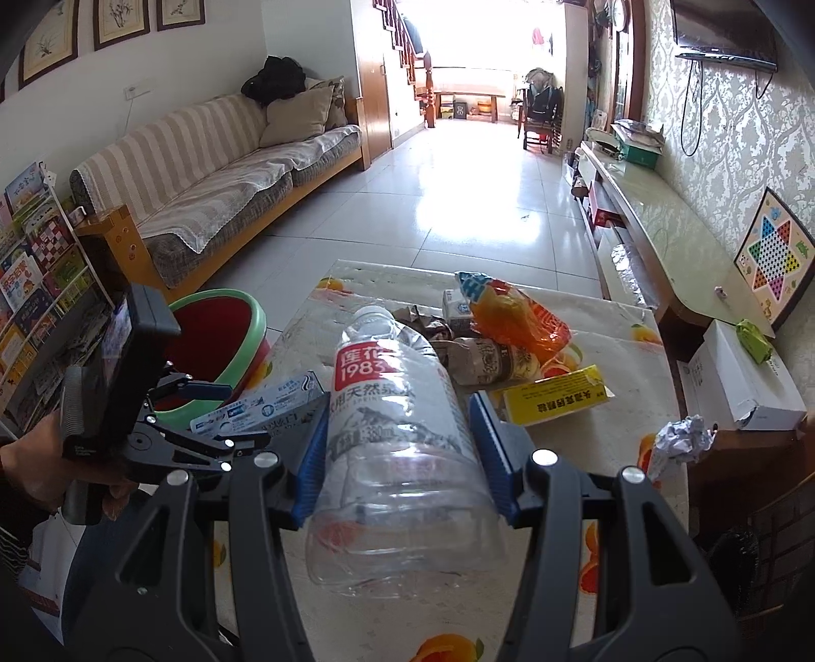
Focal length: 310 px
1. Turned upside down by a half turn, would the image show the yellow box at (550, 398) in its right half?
no
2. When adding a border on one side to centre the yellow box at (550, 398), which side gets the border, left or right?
right
